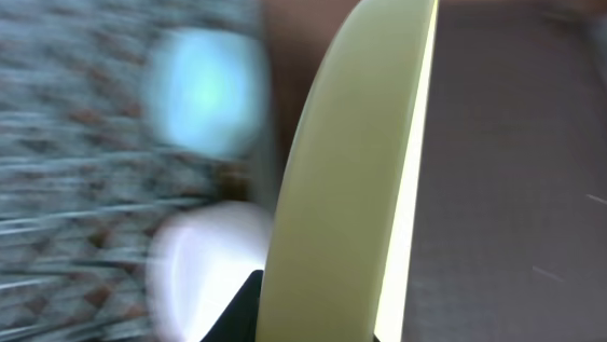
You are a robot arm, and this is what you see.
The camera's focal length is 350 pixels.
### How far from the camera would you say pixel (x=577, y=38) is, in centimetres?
44.1 cm.

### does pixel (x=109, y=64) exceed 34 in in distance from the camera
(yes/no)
No.

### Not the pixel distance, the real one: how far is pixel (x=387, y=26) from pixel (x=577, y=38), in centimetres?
51.0 cm.

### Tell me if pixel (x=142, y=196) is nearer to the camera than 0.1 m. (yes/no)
No.

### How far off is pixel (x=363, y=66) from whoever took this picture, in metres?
0.072 m.

